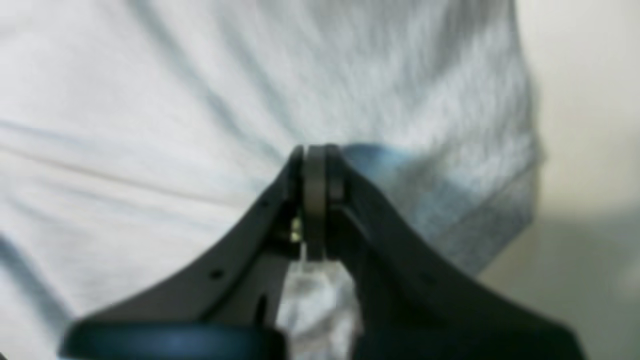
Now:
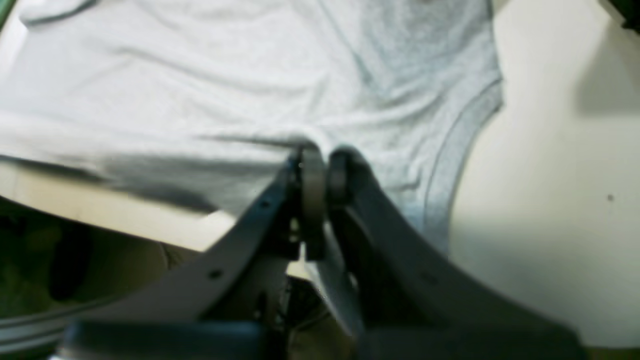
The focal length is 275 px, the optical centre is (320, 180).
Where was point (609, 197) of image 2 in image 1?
out of view
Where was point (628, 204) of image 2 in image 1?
out of view
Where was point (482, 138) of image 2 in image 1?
hidden
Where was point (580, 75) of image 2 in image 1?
out of view
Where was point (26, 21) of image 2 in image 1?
out of view
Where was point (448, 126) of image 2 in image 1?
hidden
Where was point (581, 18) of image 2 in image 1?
out of view
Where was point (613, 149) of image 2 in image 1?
out of view
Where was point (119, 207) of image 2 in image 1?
out of view
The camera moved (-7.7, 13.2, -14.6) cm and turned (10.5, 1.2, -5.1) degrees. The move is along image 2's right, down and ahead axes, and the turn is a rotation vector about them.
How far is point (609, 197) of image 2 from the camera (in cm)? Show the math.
In image 1: out of view, so can't triangulate
Depth by eye: about 23.6 cm
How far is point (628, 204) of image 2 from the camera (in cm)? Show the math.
In image 1: out of view, so can't triangulate
Depth by eye: about 23.2 cm
